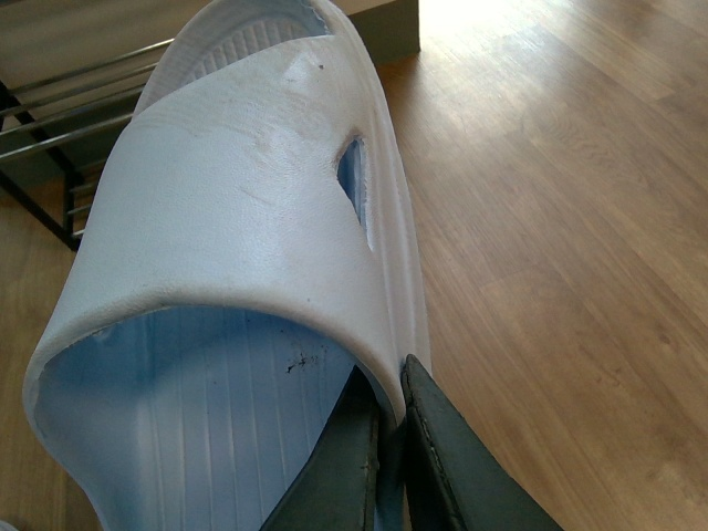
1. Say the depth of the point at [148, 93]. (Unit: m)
0.144
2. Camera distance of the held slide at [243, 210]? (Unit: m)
0.075
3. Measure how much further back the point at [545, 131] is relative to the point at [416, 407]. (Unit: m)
0.646
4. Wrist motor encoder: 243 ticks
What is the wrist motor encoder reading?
243 ticks
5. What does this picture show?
A gripper with dark jaws is holding a pale slide sandal over a brown wood-look floor.
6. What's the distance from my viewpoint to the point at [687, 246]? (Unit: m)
0.571
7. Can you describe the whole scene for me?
A pale, open-toed slide sandal is held by its side between two dark gripper jaws, above a wood-look floor. Behind it on the left is a low rack with metal bars and a dark frame. Bright light reflects off the floor near the top of the view.
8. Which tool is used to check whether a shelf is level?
A spirit level
